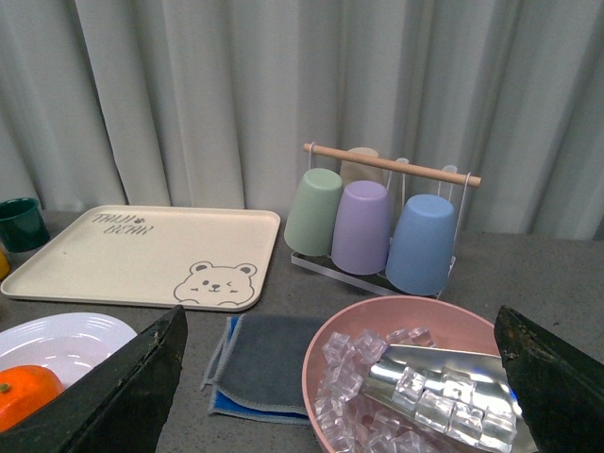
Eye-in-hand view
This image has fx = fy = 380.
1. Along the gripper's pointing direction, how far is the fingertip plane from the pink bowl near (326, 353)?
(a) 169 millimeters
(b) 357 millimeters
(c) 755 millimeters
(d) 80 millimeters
(a)
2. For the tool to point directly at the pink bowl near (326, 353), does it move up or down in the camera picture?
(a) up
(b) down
(b)
